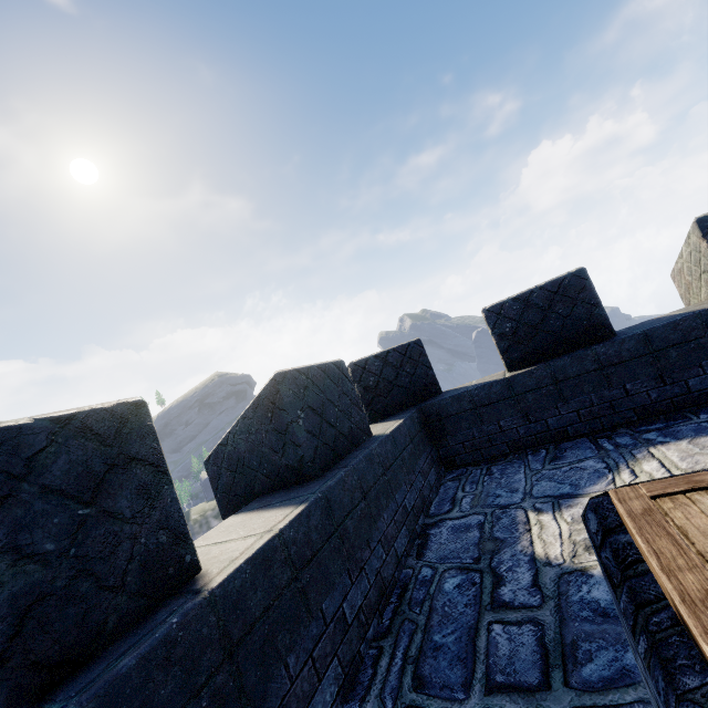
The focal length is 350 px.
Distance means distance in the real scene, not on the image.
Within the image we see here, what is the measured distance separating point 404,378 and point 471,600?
3437 millimetres

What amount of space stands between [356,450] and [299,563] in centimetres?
158

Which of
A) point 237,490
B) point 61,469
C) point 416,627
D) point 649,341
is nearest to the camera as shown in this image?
point 61,469

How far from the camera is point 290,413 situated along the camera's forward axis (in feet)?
10.0

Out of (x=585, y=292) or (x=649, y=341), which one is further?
(x=585, y=292)

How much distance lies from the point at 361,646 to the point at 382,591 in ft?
1.51

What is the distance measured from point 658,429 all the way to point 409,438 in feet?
8.81

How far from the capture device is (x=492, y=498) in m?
3.77

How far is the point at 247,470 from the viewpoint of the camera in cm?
327

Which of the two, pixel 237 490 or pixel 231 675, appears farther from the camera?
pixel 237 490

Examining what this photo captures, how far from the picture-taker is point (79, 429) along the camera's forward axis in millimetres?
1616

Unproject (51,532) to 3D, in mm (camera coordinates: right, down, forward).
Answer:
(-1198, 707, 1401)

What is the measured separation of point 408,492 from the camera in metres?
3.79

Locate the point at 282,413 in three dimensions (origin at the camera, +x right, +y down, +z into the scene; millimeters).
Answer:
(-619, 513, 3070)

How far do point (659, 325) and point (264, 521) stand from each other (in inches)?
183

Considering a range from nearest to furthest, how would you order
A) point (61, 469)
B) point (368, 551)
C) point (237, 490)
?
point (61, 469), point (368, 551), point (237, 490)

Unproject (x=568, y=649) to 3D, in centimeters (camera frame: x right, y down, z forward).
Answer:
(109, 150, 179)

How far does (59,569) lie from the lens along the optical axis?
1.38 m

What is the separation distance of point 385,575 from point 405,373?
3.21 metres

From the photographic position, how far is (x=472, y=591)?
8.15 ft

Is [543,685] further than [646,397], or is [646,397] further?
[646,397]

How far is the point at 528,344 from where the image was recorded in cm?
485

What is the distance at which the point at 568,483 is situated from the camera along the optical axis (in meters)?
3.45
